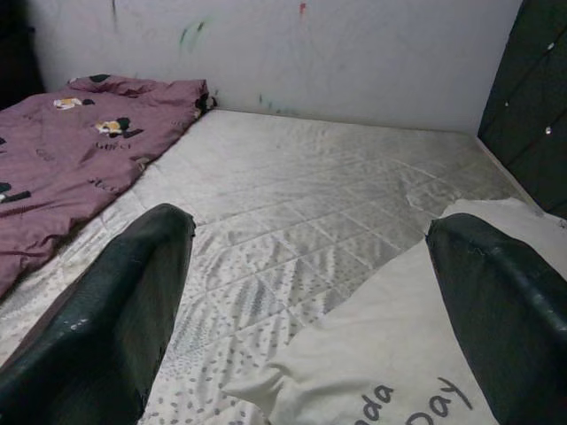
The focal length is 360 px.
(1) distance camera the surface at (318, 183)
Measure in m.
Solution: 0.978
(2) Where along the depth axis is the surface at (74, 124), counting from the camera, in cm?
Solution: 120.1
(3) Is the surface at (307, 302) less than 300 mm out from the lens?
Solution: No.
